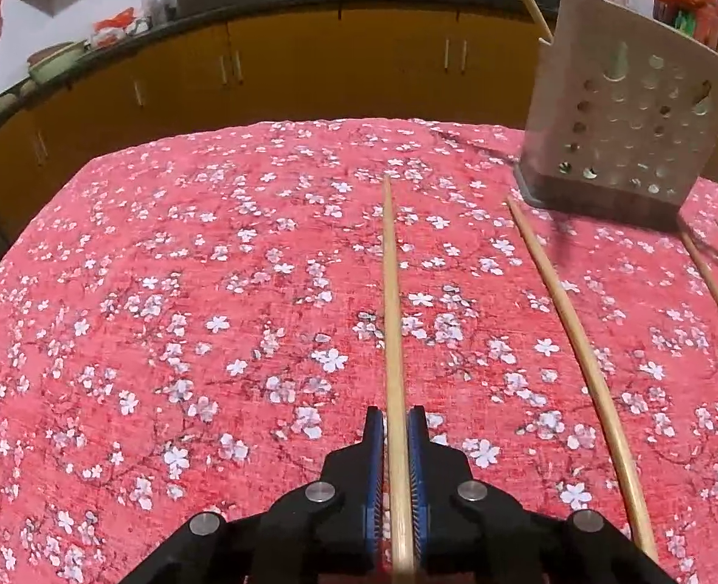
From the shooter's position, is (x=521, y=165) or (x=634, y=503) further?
(x=521, y=165)

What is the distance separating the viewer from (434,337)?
15.4cm

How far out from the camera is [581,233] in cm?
20.4

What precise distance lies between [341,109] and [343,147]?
1.096m

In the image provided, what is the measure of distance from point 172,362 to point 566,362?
17.1 centimetres

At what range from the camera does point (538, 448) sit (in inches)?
4.57

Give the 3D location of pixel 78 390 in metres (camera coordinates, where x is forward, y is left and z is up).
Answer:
(0.140, 0.138, -0.043)

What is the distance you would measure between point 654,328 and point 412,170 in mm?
186

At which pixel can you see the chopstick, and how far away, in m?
(393, 318), 0.157 m

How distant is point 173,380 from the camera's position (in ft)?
0.472

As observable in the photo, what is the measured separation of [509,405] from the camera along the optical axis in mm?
130

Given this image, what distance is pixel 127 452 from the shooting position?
121 mm

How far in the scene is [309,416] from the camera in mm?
132

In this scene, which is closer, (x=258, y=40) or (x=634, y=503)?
(x=634, y=503)

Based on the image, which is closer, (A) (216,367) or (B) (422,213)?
(A) (216,367)

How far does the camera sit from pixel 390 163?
262 mm

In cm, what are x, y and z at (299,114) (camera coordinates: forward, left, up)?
(125.0, 22.6, 64.5)

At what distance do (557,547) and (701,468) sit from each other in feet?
0.376
